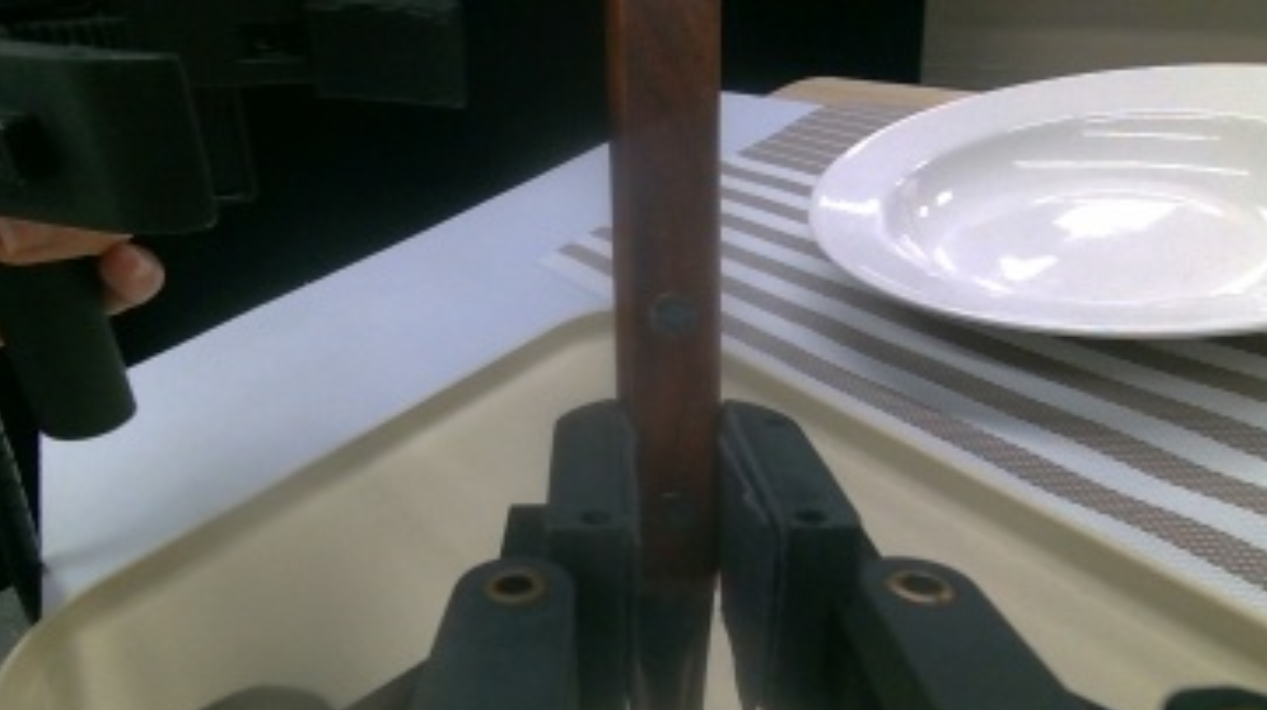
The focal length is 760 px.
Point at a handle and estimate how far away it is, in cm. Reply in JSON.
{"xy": [54, 323], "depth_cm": 21.0}
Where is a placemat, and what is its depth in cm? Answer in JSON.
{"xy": [1170, 438], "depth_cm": 21.8}
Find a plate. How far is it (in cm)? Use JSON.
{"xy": [1111, 204], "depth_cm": 31.0}
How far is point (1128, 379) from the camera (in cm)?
23.9
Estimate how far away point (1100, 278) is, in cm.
27.5
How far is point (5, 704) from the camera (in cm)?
23.3
